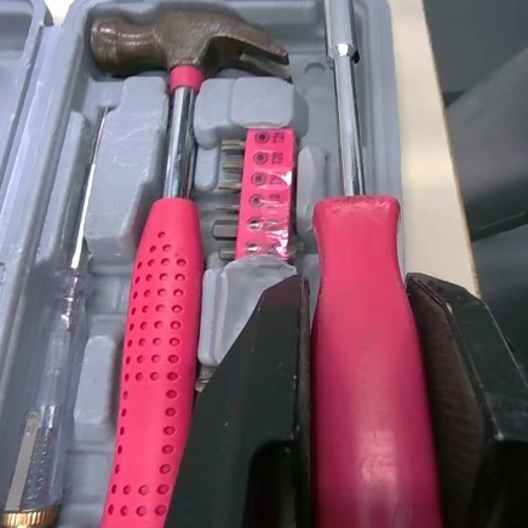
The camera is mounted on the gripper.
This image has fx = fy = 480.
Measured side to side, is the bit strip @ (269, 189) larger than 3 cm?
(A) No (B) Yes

A

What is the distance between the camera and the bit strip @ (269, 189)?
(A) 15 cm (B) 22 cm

A

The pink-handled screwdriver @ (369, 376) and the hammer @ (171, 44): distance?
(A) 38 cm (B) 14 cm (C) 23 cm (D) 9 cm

B

